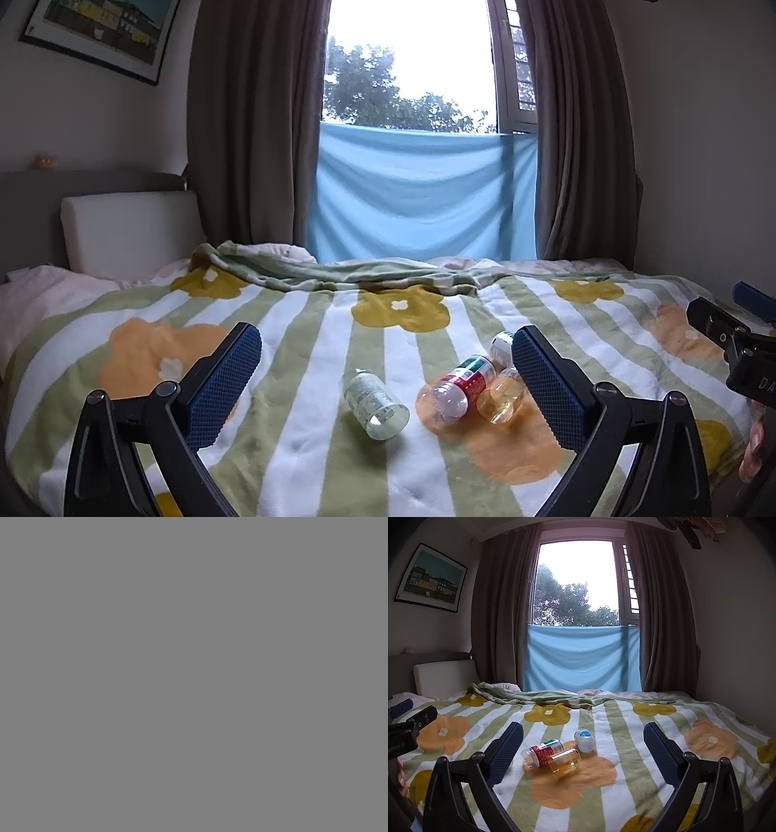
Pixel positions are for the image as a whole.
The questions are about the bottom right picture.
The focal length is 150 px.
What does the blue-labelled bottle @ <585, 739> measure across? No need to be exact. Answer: 0.06 m
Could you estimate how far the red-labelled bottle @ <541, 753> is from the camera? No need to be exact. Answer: 0.36 m
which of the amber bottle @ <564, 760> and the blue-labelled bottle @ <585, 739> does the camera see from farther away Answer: the blue-labelled bottle
